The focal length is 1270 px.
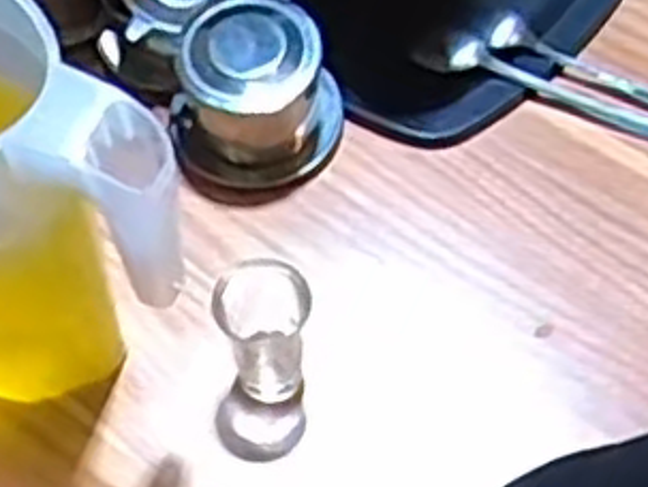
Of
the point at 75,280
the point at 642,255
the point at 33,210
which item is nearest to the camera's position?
the point at 33,210

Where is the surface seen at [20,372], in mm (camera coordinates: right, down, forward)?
(-144, 61, 594)

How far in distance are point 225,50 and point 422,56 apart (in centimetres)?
12.0

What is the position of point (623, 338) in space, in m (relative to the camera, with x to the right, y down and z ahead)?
(0.145, 0.046, 0.616)

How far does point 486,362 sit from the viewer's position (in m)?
0.617

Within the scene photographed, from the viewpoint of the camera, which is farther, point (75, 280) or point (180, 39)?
point (180, 39)

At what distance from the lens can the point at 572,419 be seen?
0.604 m

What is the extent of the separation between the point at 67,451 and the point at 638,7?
0.393m

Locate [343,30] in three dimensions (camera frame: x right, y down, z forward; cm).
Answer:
(1.0, -11.7, 72.3)

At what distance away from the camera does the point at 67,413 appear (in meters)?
0.612

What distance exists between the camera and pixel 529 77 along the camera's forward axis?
68.7 cm

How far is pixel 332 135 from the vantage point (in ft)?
2.206

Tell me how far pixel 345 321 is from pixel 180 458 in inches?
4.12

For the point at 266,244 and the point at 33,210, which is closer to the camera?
the point at 33,210

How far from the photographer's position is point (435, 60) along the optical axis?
70.2 centimetres

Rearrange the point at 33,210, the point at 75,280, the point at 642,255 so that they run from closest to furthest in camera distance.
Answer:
the point at 33,210 < the point at 75,280 < the point at 642,255

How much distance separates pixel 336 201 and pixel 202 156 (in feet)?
0.243

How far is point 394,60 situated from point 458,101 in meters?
0.044

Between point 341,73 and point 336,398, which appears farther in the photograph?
point 341,73

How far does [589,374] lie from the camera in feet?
2.000

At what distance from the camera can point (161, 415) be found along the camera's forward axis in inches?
24.22

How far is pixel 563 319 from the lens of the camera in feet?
2.045

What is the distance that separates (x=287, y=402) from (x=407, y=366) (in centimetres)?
6.2
